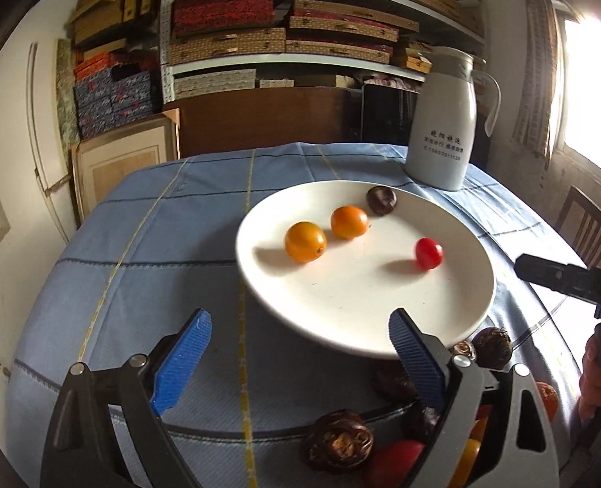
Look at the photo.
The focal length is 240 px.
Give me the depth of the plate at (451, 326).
15.4 cm.
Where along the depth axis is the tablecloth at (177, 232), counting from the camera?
27.5 cm.
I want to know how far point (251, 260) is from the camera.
19.7 cm.
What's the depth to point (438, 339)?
7.9 cm.
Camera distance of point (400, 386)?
12.1 cm.
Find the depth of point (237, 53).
78.8 cm.
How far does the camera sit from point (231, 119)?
96.2 cm.
